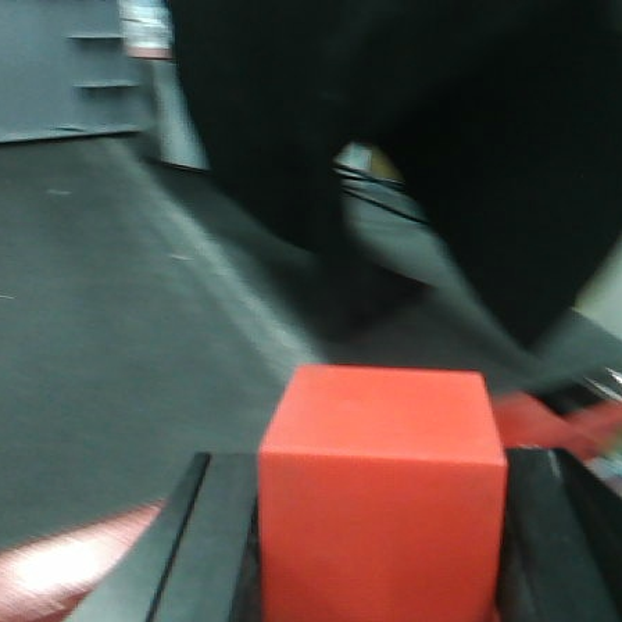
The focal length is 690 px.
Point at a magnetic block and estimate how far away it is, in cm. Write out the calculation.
Position in the image: (382, 478)
Opposite edges: (260, 514), (502, 517)
Apparent span = √((502 − 260)² + (517 − 514)²) = 242 px
Actual span ≈ 3.2 cm
Distance from the camera = focal length × actual span / apparent span = 690 × 3.2 / 242 = 9.1 cm
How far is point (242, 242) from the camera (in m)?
0.746
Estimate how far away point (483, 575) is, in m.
0.093
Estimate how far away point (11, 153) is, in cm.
89.3
